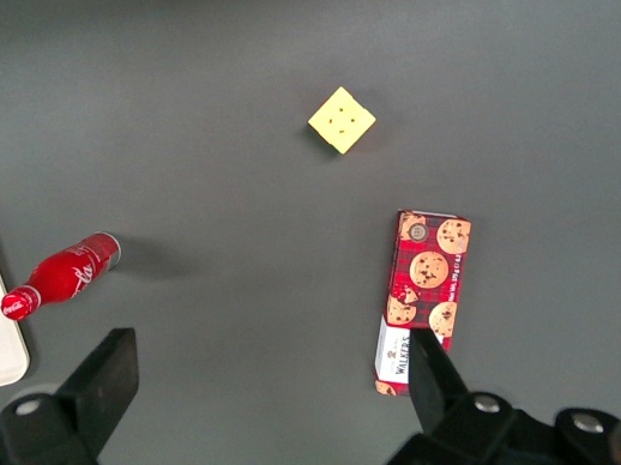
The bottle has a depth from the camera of 494 millimeters.
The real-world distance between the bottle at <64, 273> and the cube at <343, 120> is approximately 351 millimeters.
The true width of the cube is 57 millimeters.
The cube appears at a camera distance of 537 millimeters.
